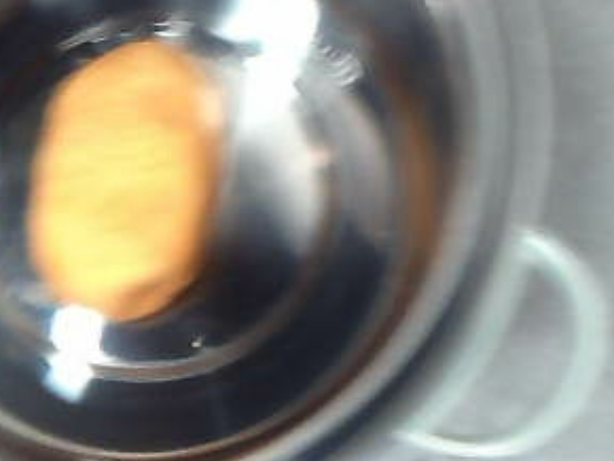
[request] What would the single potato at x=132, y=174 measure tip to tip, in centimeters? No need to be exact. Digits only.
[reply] 9
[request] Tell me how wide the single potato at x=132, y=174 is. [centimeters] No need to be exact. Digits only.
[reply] 5
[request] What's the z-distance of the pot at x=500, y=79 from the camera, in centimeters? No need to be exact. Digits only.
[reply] 28
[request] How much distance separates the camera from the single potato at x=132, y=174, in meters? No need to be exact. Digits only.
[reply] 0.29
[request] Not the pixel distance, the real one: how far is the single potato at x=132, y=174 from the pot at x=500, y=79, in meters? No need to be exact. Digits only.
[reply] 0.11
